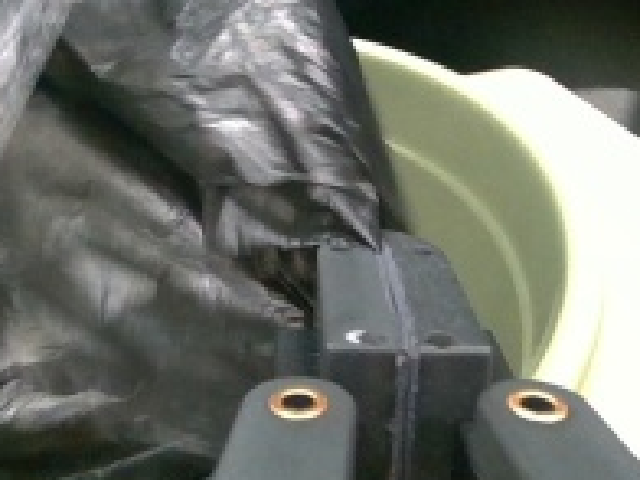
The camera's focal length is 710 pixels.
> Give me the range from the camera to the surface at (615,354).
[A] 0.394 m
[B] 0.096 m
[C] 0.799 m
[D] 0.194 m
A
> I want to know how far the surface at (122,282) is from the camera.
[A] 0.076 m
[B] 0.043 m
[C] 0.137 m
C
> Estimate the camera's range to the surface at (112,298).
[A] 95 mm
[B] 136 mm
B
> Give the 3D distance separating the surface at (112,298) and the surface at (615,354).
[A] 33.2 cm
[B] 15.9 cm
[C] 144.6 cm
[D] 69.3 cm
A
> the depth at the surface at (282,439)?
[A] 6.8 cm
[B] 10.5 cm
A
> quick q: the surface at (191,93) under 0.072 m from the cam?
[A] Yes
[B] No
B
